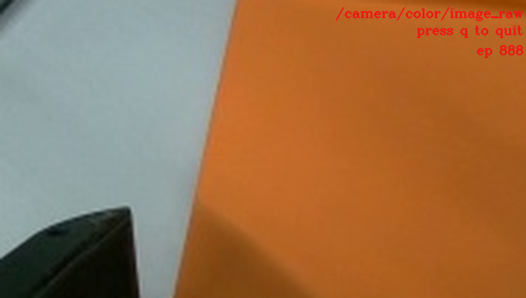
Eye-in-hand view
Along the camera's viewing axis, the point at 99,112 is 131 mm out.
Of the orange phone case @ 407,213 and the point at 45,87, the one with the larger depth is the point at 45,87.
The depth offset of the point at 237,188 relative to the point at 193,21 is -24 mm.
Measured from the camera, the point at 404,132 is 106 mm away.
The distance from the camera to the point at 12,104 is 135 mm.
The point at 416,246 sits 100 mm from the camera.
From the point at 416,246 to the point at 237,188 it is 33 mm.
